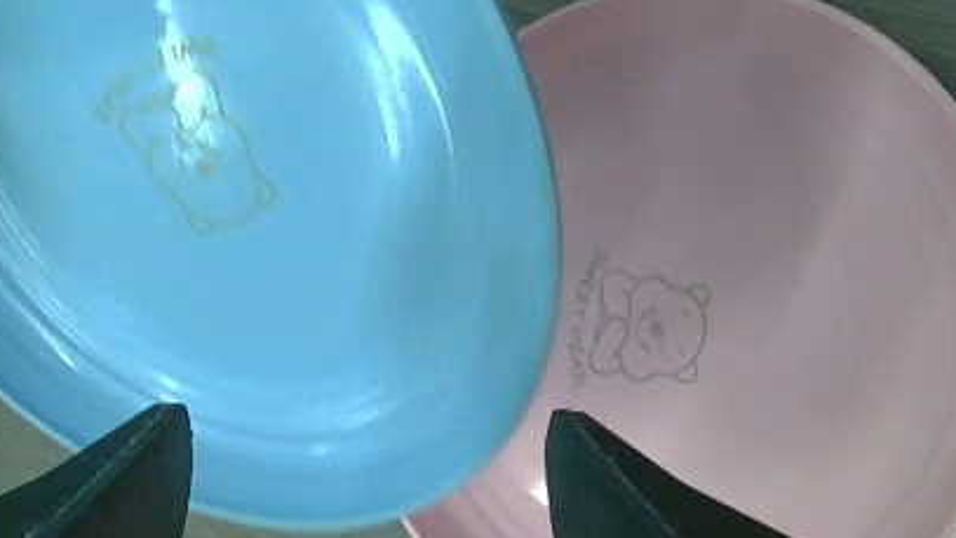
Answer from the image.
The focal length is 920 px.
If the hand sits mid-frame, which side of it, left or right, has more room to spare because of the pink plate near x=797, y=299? left
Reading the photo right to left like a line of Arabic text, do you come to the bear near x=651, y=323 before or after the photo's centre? before
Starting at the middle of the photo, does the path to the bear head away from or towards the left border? away from
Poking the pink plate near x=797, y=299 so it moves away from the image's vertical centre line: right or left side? left
